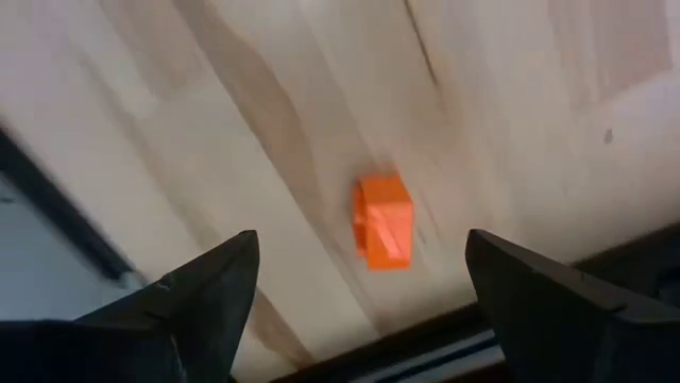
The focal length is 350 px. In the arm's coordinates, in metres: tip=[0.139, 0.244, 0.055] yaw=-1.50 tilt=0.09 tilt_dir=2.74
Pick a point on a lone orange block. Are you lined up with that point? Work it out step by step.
Lone orange block: pixel (383, 220)
Where the gripper would land: (366, 182)
Offset right in the image ≈ 0.007 m
Offset up in the image ≈ -0.010 m
Image right, in the arm's axes = (cos(yaw), sin(yaw)) = (cos(-1.50), sin(-1.50)) = (0.071, -0.997)
Image up, in the arm's axes = (-sin(yaw), cos(yaw)) = (0.997, 0.071)
Move = offset right · image right + offset up · image up = 0.007 · (0.071, -0.997) + (-0.010) · (0.997, 0.071) = (-0.009, -0.008) m
Goal = tip + move = (0.139, 0.244) + (-0.009, -0.008) = (0.130, 0.236) m
Length of the move = √((-0.009)² + (-0.008)²) = 0.012 m
Lined up (within 0.02 m)? 0.012 < 0.02, so yes
